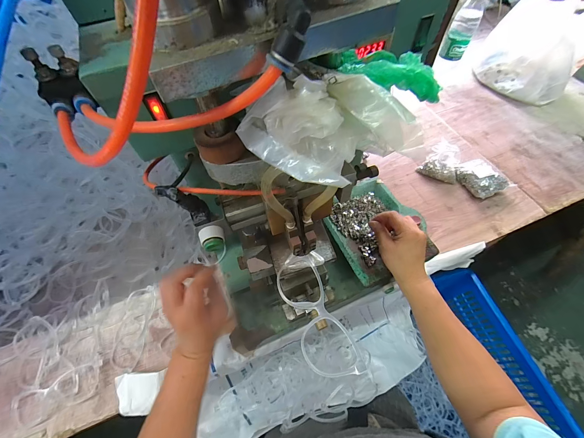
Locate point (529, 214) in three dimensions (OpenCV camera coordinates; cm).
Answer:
(50.8, -1.0, 54.7)

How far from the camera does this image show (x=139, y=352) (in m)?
0.44

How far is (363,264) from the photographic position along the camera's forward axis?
429mm

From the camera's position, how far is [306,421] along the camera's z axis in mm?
433

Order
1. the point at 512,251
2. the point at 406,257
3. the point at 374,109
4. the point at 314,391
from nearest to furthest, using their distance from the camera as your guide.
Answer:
the point at 374,109 → the point at 406,257 → the point at 314,391 → the point at 512,251

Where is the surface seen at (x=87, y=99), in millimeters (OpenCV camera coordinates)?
(-143, -84, 178)

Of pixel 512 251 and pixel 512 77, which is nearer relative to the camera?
pixel 512 77

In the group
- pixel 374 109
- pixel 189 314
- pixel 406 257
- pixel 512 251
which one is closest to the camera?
pixel 374 109

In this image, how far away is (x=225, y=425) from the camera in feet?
1.59

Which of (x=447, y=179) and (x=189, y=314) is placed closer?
(x=189, y=314)

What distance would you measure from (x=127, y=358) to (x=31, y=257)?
0.24m

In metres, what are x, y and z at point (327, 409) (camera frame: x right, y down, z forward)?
(0.062, 0.336, 0.450)

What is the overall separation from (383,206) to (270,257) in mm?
275

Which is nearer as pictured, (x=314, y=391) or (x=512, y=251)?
(x=314, y=391)

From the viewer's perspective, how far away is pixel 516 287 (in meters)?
1.21

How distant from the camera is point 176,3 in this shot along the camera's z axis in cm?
11.0

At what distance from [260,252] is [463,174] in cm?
52.1

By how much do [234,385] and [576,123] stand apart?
107.7cm

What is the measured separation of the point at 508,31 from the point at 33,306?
128.5cm

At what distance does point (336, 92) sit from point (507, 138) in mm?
744

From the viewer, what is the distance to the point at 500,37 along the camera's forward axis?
28.04 inches

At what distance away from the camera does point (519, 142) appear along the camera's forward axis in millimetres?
652

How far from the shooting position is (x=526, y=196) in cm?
57.0
